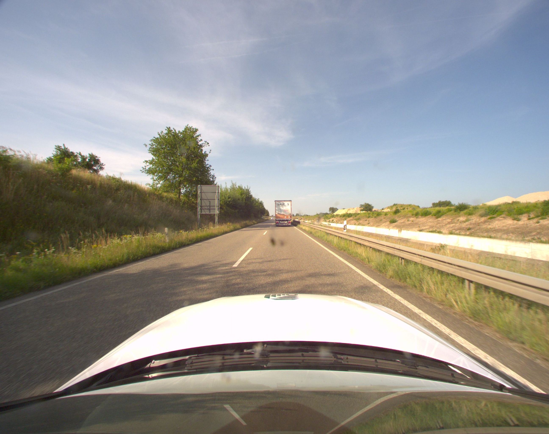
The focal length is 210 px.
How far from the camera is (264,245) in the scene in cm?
1102

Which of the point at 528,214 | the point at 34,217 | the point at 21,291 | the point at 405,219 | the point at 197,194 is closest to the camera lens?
the point at 21,291

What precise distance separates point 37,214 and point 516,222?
210 ft

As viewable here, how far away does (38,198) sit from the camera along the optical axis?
33.3 feet

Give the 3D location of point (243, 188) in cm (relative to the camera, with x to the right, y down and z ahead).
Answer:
(-1046, -799, 6105)

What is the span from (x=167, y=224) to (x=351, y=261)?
1575cm

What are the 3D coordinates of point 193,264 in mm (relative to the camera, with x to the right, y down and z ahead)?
(-2806, 1601, 6810)

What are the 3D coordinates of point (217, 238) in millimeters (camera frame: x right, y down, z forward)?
(-4564, 1708, 15457)

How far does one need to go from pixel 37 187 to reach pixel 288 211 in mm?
24737

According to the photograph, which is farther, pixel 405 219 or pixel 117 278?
pixel 405 219

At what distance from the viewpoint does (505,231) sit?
37694mm

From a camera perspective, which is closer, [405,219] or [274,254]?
[274,254]

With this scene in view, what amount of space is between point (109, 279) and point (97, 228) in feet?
26.0

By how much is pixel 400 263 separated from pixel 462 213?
219ft

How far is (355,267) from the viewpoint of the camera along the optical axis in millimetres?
6118

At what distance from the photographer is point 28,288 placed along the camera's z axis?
4557 millimetres

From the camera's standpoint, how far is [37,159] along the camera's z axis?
42.6 ft

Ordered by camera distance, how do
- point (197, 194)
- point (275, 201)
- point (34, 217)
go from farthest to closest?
1. point (275, 201)
2. point (197, 194)
3. point (34, 217)

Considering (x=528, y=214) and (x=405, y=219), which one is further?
(x=405, y=219)

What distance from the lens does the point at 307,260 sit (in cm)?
720

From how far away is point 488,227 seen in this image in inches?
1648

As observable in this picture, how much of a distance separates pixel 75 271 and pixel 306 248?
8.10 m

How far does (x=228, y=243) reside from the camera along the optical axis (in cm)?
1242
